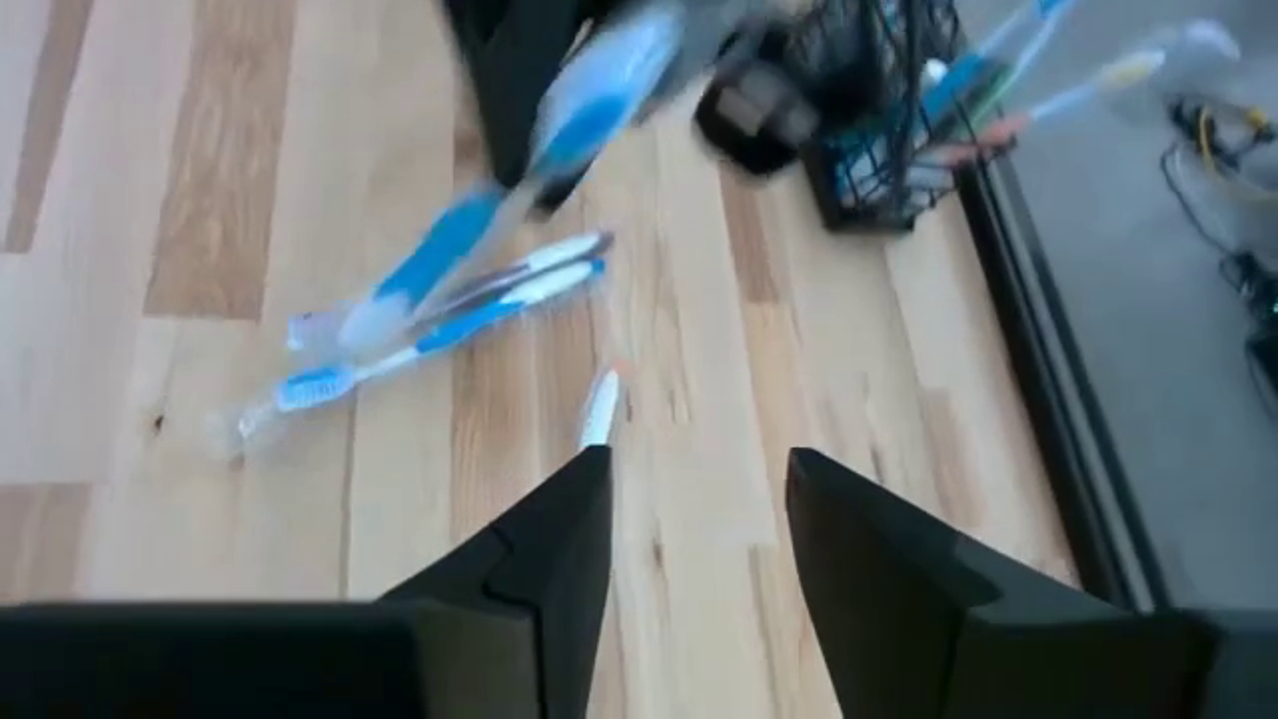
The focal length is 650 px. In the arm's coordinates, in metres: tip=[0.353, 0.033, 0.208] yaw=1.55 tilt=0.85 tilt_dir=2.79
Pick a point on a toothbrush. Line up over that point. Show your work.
Toothbrush: pixel (326, 382)
Spot straight below the gripper: (493, 588)
Gap right in the picture ≈ -0.086 m
Gap up in the picture ≈ 0.082 m
Picture right, in the arm's axes = (cos(yaw), sin(yaw)) = (cos(1.55), sin(1.55)) = (0.021, 1.000)
Picture up, in the arm's axes = (-sin(yaw), cos(yaw)) = (-1.000, 0.021)
Move = gap right * picture right + gap up * picture up = -0.086 * (0.021, 1.000) + 0.082 * (-1.000, 0.021) = (-0.084, -0.084) m
Target = tip + move = (0.353, 0.033) + (-0.084, -0.084) = (0.269, -0.051) m
Distance to move = sqrt((-0.084)^2 + (-0.084)^2) = 0.119 m
Lined up before the move (within 0.02 m)? 0.119 >= 0.02, so no
